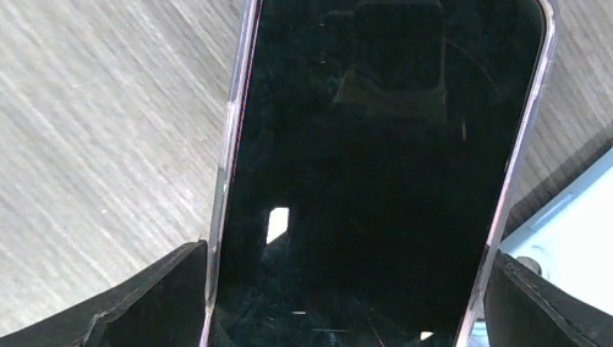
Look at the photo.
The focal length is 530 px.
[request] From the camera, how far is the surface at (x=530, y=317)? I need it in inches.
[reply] 4 inches.
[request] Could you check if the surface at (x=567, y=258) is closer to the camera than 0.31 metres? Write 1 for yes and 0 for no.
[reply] 1
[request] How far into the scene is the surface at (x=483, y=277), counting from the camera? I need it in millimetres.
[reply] 134 millimetres.
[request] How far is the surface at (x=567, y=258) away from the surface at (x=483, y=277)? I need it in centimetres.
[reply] 6 centimetres.
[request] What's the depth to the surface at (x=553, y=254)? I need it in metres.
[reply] 0.18 metres.
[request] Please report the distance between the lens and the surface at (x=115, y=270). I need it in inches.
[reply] 8 inches.
